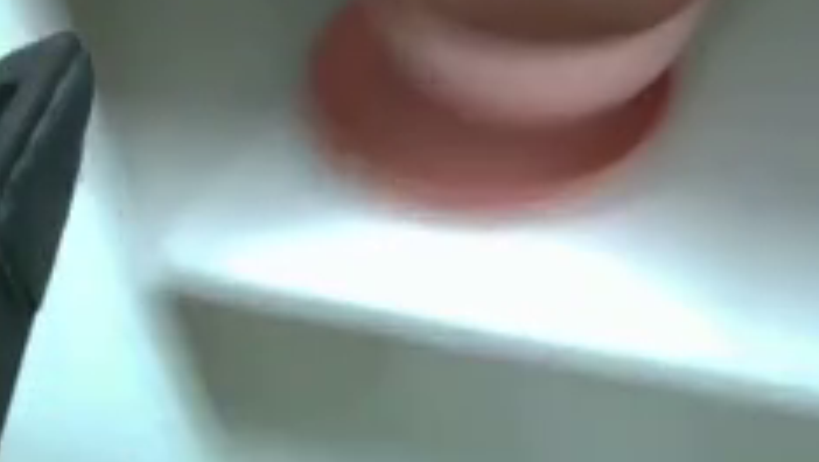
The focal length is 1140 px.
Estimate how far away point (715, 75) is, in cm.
49.9
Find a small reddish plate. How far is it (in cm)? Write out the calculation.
Pixel: (432, 155)
Opposite edges: (308, 87), (630, 155)
Span in pixels = sqrt((630 - 308)^2 + (155 - 87)^2) = 329 px
Physical span ≈ 14.3 cm
Depth = focal length * physical span / span in pixels = 1140 * 14.3 / 329 = 49.6 cm
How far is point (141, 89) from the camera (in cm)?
51.8
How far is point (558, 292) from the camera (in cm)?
43.0
